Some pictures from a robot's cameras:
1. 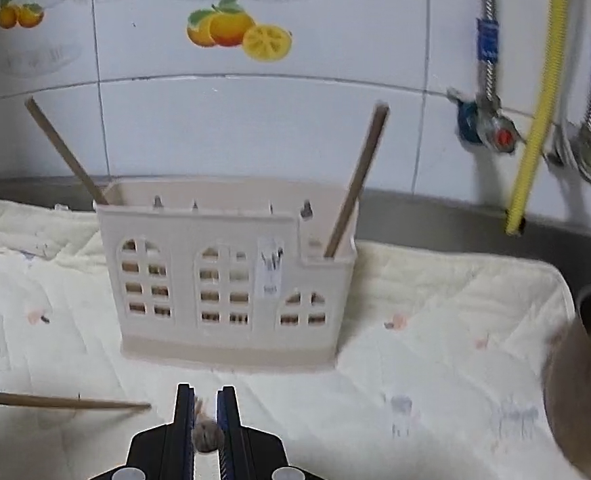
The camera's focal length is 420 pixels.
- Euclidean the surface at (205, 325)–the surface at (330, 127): 22.8 centimetres.
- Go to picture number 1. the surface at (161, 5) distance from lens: 35.1 centimetres.
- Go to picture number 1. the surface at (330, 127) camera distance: 40.8 centimetres.
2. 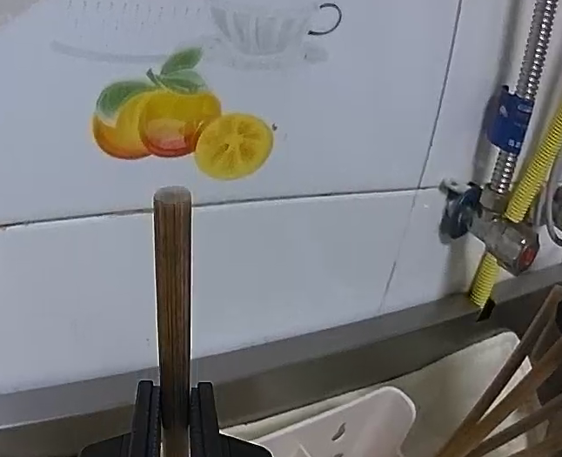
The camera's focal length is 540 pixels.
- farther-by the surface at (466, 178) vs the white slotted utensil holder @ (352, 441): 10.0 centimetres.
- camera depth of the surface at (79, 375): 29.7 centimetres.
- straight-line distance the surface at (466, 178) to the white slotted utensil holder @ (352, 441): 21.9 centimetres.
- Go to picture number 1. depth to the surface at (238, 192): 33.8 centimetres.
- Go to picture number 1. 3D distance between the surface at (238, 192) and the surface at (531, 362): 34.2 centimetres.
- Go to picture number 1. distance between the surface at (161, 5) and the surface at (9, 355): 37.1 centimetres.
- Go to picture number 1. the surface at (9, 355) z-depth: 30.8 centimetres.
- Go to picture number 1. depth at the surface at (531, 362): 37.8 centimetres.
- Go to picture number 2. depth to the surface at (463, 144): 38.5 centimetres.
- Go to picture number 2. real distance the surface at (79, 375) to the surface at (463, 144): 31.2 centimetres.
